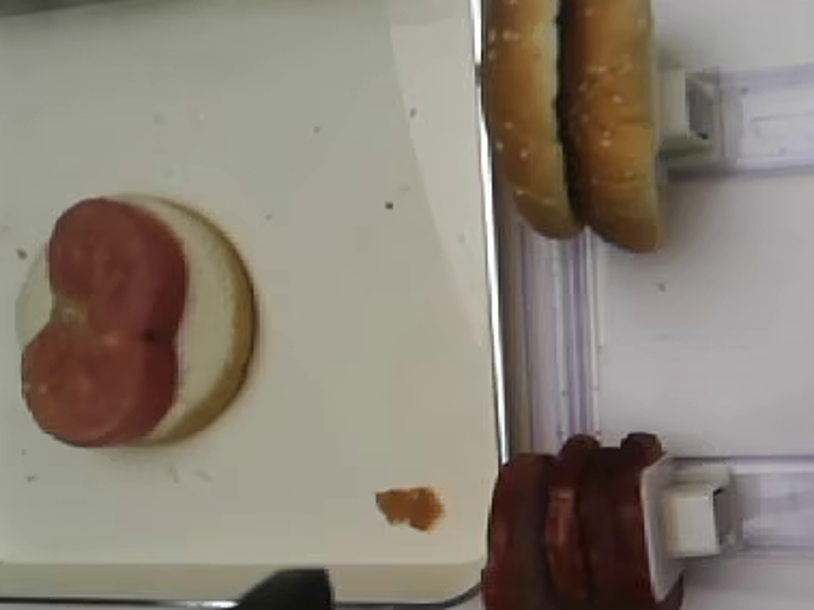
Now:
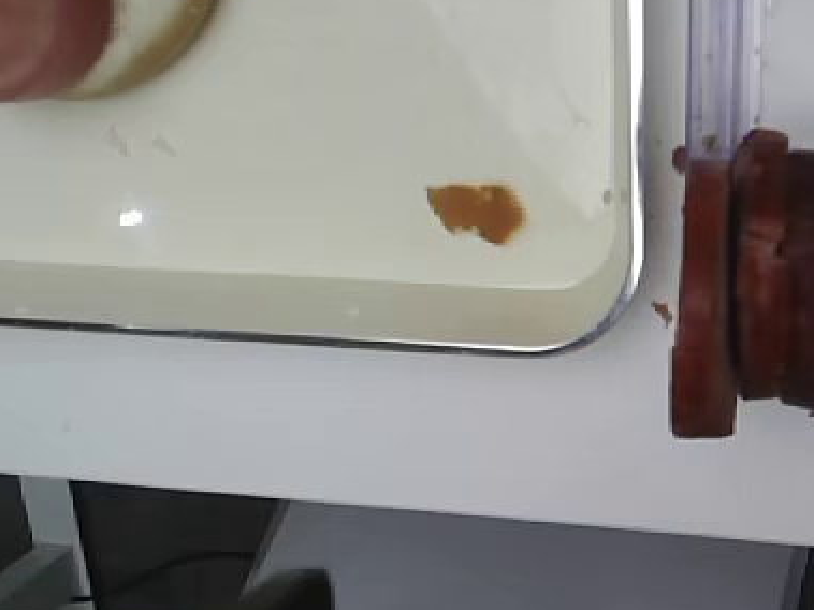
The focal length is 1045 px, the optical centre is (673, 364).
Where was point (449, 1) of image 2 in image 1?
[393, 367]
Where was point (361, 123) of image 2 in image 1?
[334, 451]
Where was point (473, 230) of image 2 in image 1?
[406, 521]
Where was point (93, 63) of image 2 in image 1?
[159, 420]
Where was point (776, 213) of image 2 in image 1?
[570, 484]
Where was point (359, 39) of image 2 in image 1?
[335, 395]
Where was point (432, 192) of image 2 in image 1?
[379, 496]
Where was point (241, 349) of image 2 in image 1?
out of view
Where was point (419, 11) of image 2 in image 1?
[374, 375]
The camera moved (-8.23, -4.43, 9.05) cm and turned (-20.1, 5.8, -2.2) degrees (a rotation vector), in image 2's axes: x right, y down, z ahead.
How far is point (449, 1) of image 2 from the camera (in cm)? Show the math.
Same point in image 1: (393, 367)
Lens distortion: small
Corrected for the turn = (393, 367) rotated by (20.1, -5.8, 2.2) degrees = (259, -37)
Disparity in x = 259 − 449 = -190 px
Pixels from centre = 259 − 673 = -414 px
Depth = (focal length × move right − pixels from centre × move ahead) ÷ disparity = (1045 × (-8.23) − (-414) × 9.05) ÷ (-190) = (-8600.35 − (-3746.7)) ÷ (-190) = -4853.65 ÷ (-190) = 25.5 cm
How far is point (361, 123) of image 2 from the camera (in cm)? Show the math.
Same point in image 1: (334, 451)
Lens distortion: small
Corrected for the turn = (334, 451) rotated by (20.1, -5.8, 2.2) degrees = (201, 56)
Disparity in x = 201 − 361 = -160 px
Pixels from centre = 201 − 673 = -472 px
Depth = (focal length × move right − pixels from centre × move ahead) ÷ disparity = (1045 × (-8.23) − (-472) × 9.05) ÷ (-160) = (-8600.35 − (-4271.6)) ÷ (-160) = -4328.75 ÷ (-160) = 27.1 cm
